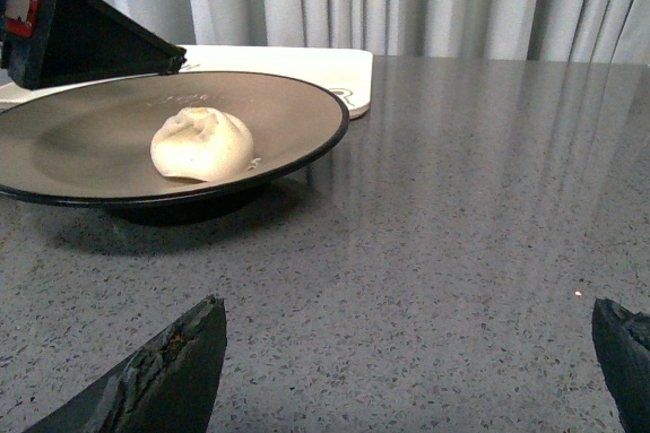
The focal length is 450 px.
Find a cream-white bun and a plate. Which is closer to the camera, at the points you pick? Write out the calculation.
Cream-white bun: at (201, 143), depth ≈ 24.8 cm
Plate: at (74, 145), depth ≈ 29.5 cm
Compare the depths: 24.8 < 29.5
Answer: cream-white bun
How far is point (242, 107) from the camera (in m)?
0.360
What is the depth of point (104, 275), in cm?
23.0
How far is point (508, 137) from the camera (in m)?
0.408
